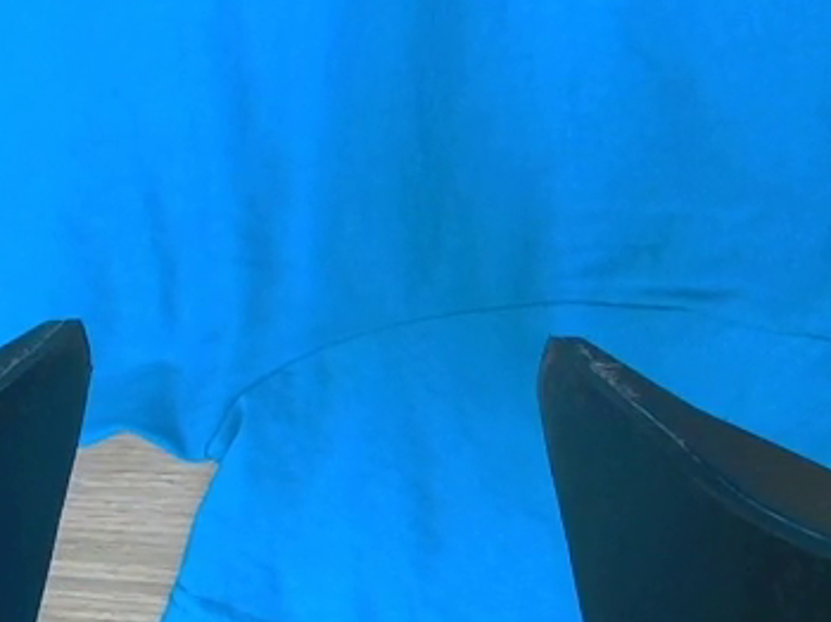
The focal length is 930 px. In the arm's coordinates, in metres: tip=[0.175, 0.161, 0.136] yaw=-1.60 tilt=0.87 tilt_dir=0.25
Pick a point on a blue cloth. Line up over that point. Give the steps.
Blue cloth: at (335, 41)
Where the gripper would land: (449, 293)
Error right in the image ≈ -0.033 m
Error up in the image ≈ 0.071 m
Image right, in the arm's axes = (cos(yaw), sin(yaw)) = (cos(-1.60), sin(-1.60)) = (-0.029, -1.000)
Image up, in the arm's axes = (-sin(yaw), cos(yaw)) = (1.000, -0.029)
Move = error right * image right + error up * image up = -0.033 * (-0.029, -1.000) + 0.071 * (1.000, -0.029) = (0.072, 0.031) m
Target = tip + move = (0.175, 0.161) + (0.072, 0.031) = (0.247, 0.192) m
Length of the move = sqrt(0.072^2 + 0.031^2) = 0.078 m
Lined up before moving (within 0.02 m)? 0.078 >= 0.02, so no
